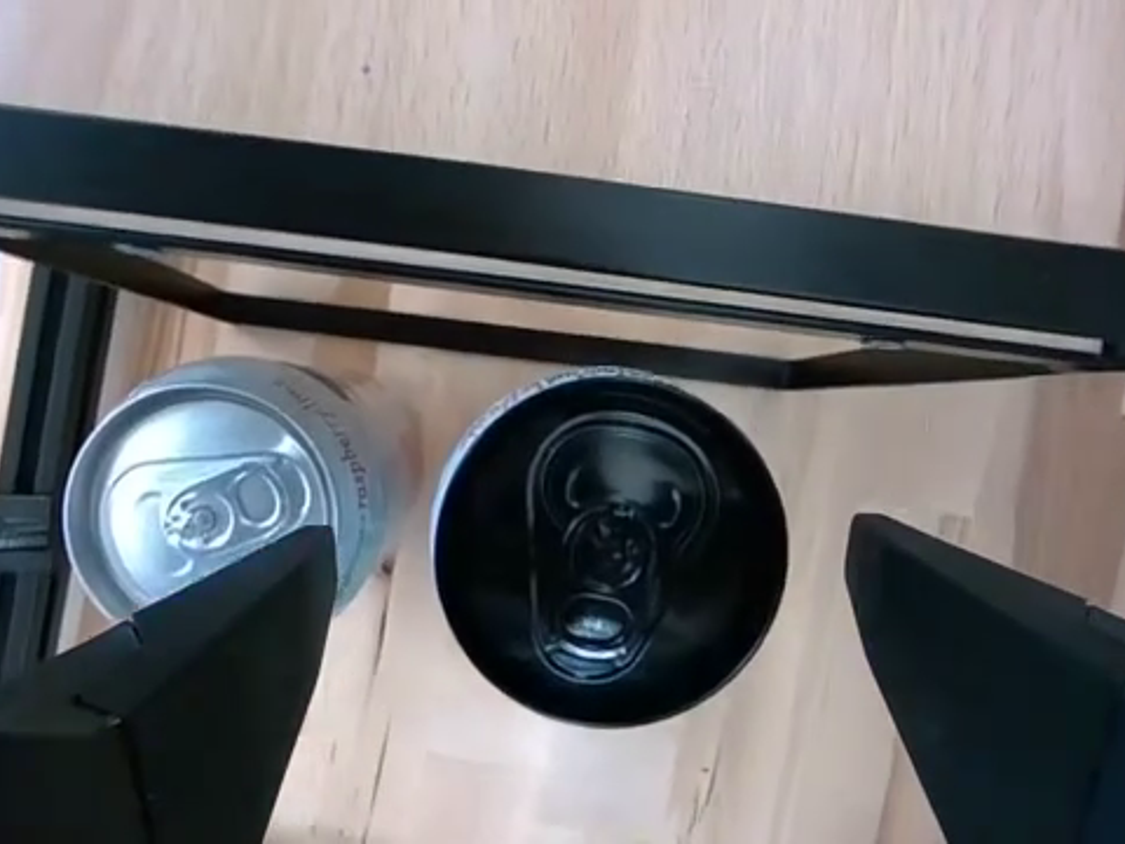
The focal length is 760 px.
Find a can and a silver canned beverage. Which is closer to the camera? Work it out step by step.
Can: pixel (605, 505), depth ≈ 11.4 cm
Silver canned beverage: pixel (247, 448), depth ≈ 14.6 cm
Compare the depths: 11.4 < 14.6
Closer: can
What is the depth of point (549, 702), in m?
0.114
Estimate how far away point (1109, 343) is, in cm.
9.1
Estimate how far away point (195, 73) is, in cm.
26.3
